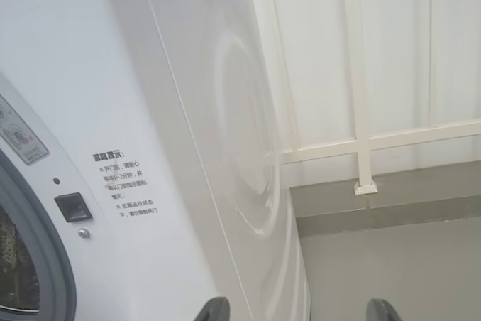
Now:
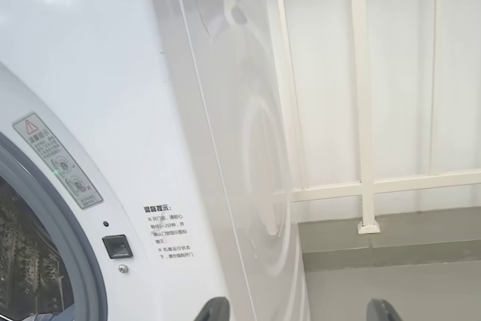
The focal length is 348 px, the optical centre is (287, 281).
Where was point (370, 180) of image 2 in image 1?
[366, 135]
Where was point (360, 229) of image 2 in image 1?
[357, 190]
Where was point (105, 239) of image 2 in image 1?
[58, 200]
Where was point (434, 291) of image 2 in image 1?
[435, 251]
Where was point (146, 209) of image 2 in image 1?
[96, 158]
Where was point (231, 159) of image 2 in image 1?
[198, 98]
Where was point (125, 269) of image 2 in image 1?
[85, 234]
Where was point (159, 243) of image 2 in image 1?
[116, 199]
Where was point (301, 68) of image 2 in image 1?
[286, 14]
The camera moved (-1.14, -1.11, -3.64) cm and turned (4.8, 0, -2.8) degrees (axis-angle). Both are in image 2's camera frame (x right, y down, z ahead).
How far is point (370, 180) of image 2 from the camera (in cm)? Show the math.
Match in image 1: (366, 135)
Lens distortion: small
With the camera's turn undone = (366, 135) rotated by (-4.8, 0, 2.8) degrees = (370, 172)
Parallax in y = 172 − 180 = -8 px, too small to triangulate
Depth by eye ≈ 110.3 cm
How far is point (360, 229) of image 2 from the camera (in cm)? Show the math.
Match in image 1: (357, 190)
Lens distortion: small
With the camera's turn undone = (357, 190) rotated by (-4.8, 0, 2.8) degrees = (359, 224)
Parallax in y = 224 − 229 = -5 px, too small to triangulate
Depth by eye ≈ 119.0 cm
